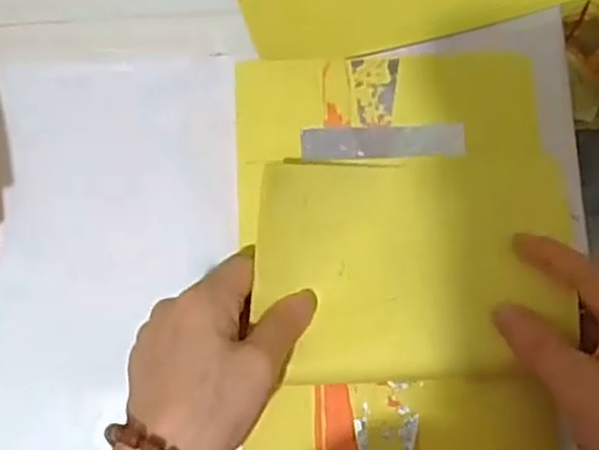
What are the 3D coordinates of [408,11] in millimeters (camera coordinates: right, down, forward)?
(65, -128, 457)

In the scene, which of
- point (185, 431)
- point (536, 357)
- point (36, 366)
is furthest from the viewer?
point (36, 366)

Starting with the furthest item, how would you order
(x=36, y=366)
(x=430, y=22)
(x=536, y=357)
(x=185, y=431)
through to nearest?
(x=36, y=366), (x=430, y=22), (x=536, y=357), (x=185, y=431)

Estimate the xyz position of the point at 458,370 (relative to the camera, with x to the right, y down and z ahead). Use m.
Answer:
(0.076, 0.070, 0.365)

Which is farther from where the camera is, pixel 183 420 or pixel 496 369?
pixel 496 369

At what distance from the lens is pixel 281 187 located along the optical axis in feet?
1.183

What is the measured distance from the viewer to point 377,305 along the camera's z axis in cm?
37.2

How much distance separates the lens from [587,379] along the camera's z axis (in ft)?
1.087

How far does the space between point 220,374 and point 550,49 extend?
0.943 feet

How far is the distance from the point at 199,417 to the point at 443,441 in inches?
5.45

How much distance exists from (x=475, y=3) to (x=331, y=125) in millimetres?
131

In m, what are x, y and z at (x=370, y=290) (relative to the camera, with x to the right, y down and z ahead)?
(0.035, 0.033, 0.373)

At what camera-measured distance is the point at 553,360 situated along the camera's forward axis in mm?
338

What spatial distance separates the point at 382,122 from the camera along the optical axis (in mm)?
404

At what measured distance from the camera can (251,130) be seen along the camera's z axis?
40.4cm

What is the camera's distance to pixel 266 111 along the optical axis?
40.4 cm

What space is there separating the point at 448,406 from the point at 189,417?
5.53 inches

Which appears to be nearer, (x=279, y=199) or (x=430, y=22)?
(x=279, y=199)

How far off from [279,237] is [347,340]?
0.061m

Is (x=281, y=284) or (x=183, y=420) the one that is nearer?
(x=183, y=420)

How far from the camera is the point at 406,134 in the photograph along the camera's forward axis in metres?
0.402

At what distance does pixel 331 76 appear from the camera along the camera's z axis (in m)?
0.409

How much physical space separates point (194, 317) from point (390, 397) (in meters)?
0.117
